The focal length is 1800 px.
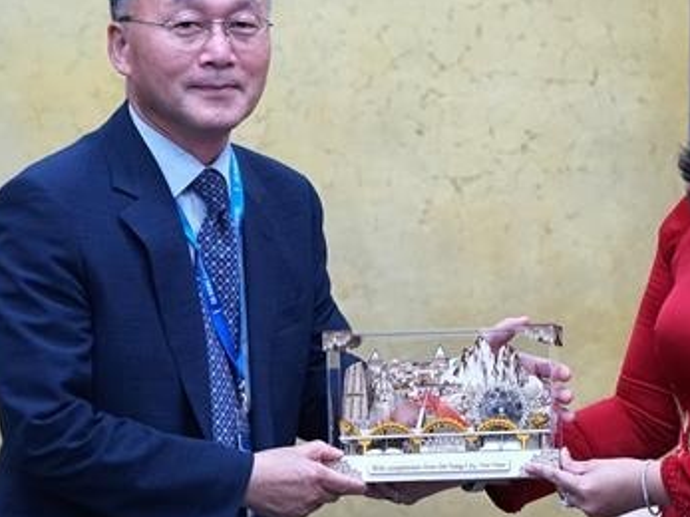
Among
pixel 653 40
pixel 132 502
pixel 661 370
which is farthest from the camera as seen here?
pixel 653 40

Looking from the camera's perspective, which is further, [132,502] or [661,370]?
[661,370]

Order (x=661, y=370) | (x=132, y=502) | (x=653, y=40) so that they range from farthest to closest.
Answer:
(x=653, y=40), (x=661, y=370), (x=132, y=502)

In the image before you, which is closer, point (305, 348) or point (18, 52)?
point (305, 348)

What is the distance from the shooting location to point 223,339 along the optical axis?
8.31 feet

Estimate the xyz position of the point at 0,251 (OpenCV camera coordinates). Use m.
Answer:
(-0.47, -0.01, 2.47)

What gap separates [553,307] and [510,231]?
22cm

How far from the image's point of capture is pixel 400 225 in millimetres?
4570

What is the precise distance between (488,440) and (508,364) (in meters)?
0.13

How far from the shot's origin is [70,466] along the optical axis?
7.83 feet

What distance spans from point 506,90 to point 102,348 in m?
2.26

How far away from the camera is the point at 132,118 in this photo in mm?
2623

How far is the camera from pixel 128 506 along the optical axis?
2.41 metres

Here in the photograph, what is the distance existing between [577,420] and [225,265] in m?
0.72

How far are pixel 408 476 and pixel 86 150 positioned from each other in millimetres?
658

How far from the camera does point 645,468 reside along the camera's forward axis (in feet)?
8.61

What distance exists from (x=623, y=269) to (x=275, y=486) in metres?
2.25

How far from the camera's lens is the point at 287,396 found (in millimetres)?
2644

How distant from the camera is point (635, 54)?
178 inches

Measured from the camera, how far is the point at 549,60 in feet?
14.8

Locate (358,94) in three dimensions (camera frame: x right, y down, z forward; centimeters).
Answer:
(4, -41, 455)

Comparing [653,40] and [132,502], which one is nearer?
[132,502]

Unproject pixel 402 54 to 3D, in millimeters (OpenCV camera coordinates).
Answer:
(146, -514, 4542)
